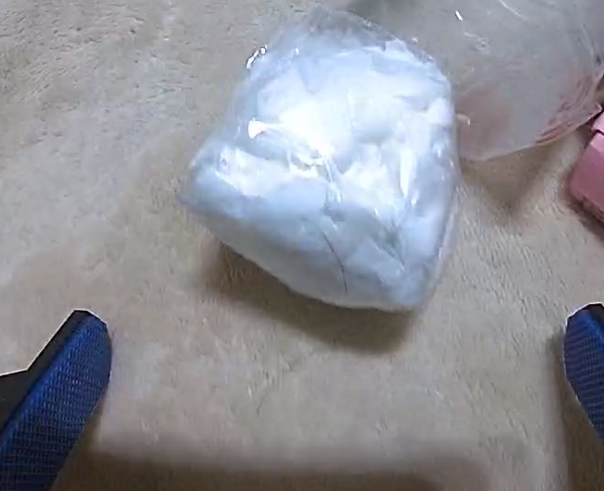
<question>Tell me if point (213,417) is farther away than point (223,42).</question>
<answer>no</answer>
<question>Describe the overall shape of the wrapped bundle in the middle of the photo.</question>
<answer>roughly a rounded cube</answer>
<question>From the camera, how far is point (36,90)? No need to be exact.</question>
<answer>14 cm</answer>
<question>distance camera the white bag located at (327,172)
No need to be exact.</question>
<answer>9 cm</answer>
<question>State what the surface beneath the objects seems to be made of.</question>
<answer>It seems to be made of a soft, fuzzy fabric, like a plush blanket or carpet.</answer>
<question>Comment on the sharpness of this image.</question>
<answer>somewhat soft and grainy</answer>
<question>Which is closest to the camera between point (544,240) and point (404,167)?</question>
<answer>point (404,167)</answer>
